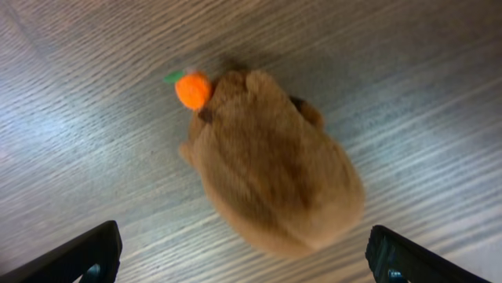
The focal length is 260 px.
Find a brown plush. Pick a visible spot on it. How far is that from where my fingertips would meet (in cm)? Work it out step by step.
Where the fingertips would meet: at (248, 234), depth ≈ 9.5 cm
Brown plush: at (281, 181), depth ≈ 13.3 cm
Forward = object depth − fingertip depth = 13.3 − 9.5 = 3.8 cm
Right of the fingertips ≈ 1.7 cm
Down from the fingertips ≈ -1.3 cm
Distance = √(forward² + right² + down²) = √(3.8² + 1.7² + (-1.3)²) = 4.4 cm
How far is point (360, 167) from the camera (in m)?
0.203
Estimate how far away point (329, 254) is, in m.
0.230
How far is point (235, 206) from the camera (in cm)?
13.8
